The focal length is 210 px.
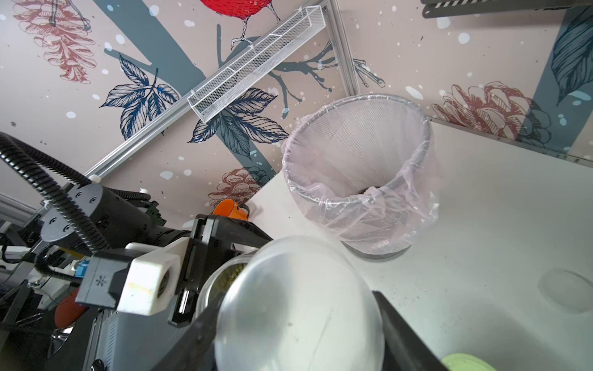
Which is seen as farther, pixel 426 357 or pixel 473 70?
pixel 473 70

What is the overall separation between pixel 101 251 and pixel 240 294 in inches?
4.90

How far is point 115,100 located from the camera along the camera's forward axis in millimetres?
539

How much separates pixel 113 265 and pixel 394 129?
424mm

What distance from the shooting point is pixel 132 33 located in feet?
1.653

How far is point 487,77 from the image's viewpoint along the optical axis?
0.493 m

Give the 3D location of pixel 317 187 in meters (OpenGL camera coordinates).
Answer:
(0.029, -0.006, -0.312)

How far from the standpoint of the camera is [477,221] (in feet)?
1.429

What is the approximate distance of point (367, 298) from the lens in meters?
0.080

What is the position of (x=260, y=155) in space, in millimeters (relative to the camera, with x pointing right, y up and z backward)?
(-147, 102, -820)

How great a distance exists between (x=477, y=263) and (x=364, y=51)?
0.672 m

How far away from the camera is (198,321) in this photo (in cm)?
7.5

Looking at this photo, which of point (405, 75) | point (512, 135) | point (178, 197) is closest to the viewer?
point (512, 135)

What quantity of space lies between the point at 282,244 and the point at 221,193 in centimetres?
77.0

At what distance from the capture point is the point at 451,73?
0.548 metres

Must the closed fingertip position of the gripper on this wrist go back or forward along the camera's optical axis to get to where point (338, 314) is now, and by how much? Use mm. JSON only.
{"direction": "back", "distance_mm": 22}

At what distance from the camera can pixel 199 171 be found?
2.384ft

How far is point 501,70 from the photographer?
464 millimetres

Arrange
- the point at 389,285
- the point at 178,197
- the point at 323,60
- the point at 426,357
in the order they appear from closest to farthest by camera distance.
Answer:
the point at 426,357, the point at 389,285, the point at 178,197, the point at 323,60

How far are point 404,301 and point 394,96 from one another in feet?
1.192

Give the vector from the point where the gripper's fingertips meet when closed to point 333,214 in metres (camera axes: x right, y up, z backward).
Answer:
(0.049, 0.011, -0.191)

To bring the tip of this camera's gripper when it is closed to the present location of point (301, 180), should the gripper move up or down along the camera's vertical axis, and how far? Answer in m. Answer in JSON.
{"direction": "up", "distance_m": 0.056}

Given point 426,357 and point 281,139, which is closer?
point 426,357

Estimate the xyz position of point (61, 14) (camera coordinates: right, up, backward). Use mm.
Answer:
(-501, 332, -439)

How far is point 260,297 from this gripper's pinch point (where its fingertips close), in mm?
27

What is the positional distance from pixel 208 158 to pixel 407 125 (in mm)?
619

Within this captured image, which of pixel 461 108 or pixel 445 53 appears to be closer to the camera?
pixel 445 53
